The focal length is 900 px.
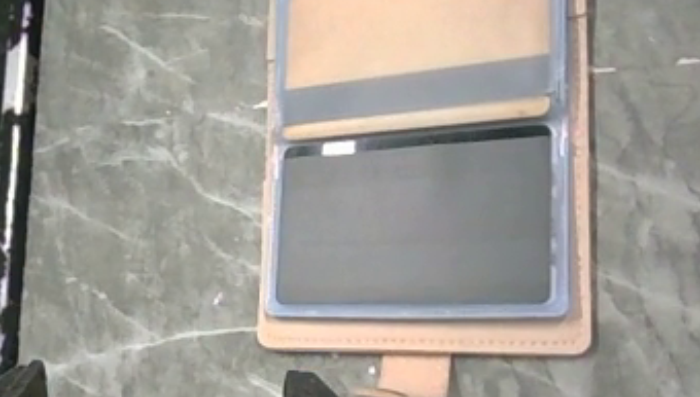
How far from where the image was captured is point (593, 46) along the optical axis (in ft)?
0.95

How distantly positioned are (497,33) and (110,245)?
157 mm

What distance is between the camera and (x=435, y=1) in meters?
0.30

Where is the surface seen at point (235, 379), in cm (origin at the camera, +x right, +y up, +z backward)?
(-4.0, -6.3, -30.5)

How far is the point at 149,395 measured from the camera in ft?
1.03

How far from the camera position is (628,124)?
0.28 metres

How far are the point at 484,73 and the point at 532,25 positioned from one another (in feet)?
0.06

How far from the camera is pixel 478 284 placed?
0.28 metres

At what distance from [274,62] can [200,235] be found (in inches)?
2.61

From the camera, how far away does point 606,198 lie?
0.914 ft

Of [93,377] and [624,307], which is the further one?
[93,377]

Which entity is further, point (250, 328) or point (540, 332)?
point (250, 328)

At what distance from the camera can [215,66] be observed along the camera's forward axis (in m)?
0.33

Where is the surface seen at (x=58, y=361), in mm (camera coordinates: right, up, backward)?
(-113, -63, -331)

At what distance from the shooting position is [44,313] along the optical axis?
1.110ft

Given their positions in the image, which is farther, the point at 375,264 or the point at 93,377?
the point at 93,377

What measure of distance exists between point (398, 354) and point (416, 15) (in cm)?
10.9

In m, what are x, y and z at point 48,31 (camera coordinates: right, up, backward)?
(-0.126, 0.070, -0.364)

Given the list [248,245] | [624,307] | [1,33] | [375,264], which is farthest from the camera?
[1,33]

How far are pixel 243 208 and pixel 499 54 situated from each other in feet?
0.33

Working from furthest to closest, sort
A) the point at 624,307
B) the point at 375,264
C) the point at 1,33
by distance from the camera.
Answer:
the point at 1,33 → the point at 375,264 → the point at 624,307

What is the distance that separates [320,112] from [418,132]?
0.114ft

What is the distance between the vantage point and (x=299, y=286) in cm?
29.9
